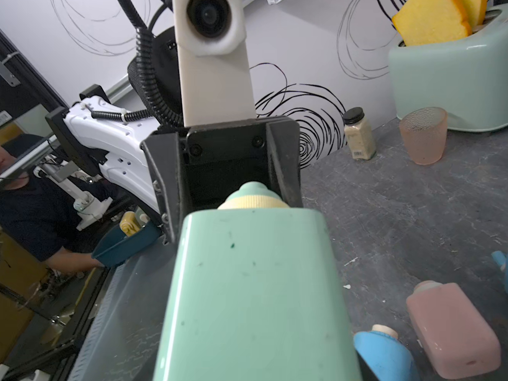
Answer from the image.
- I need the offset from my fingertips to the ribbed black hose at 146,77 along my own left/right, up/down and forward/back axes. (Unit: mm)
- I'd say 90 mm to the left, 81 mm up and 165 mm forward.
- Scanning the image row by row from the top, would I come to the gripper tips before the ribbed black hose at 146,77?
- No.
